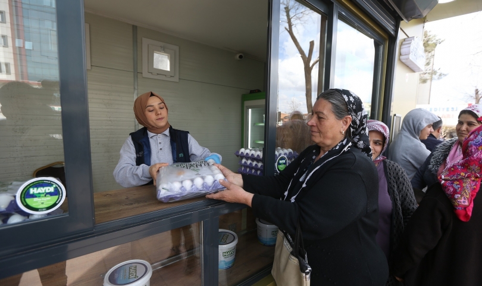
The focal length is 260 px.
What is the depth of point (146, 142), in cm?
157.1
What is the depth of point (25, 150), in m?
0.863
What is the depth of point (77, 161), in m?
0.890
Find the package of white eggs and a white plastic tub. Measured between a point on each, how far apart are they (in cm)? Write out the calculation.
Package of white eggs: pixel (187, 180), depth ≈ 111.6 cm
White plastic tub: pixel (227, 248), depth ≈ 140.3 cm
Gap across the image ≈ 43.4 cm
Depth gap = 140.3 - 111.6 = 28.7 cm
Total distance = √(gap across the image² + depth gap²) = √(43.4² + 28.7²) = 52.0 cm
